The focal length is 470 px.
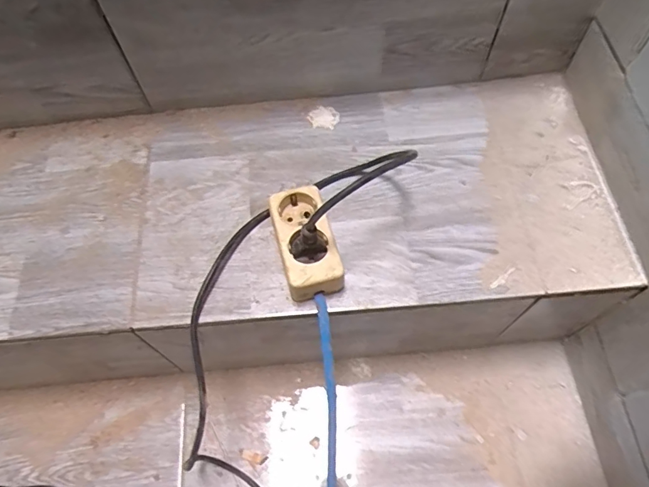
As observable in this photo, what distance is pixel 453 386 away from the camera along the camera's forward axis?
59.4 centimetres

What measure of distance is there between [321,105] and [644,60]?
0.323 meters

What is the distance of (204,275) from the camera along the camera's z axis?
46.7cm

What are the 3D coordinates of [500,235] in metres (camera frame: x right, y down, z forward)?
(0.178, -0.009, 0.480)

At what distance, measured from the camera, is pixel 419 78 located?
22.30 inches

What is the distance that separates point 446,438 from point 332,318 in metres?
0.239

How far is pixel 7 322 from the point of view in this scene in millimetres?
453

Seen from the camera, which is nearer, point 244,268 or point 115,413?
point 244,268

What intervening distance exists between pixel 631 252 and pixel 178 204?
467mm

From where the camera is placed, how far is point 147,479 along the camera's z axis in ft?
1.830

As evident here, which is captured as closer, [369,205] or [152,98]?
[369,205]

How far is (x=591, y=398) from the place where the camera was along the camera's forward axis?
0.574m

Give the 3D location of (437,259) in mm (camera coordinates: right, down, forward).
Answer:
(113, 16, 472)

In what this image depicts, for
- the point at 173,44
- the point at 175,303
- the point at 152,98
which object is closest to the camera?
the point at 175,303

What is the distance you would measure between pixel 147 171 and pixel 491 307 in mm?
404

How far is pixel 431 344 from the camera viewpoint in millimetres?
578

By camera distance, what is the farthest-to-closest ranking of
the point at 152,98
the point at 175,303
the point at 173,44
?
1. the point at 152,98
2. the point at 173,44
3. the point at 175,303

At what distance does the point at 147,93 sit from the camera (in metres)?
0.556

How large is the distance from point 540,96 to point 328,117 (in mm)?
251

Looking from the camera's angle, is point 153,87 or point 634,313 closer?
point 634,313

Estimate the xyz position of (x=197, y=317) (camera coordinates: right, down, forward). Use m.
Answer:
(-0.123, 0.072, 0.448)

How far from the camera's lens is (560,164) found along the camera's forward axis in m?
0.519

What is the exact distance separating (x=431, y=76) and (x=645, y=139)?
233 mm
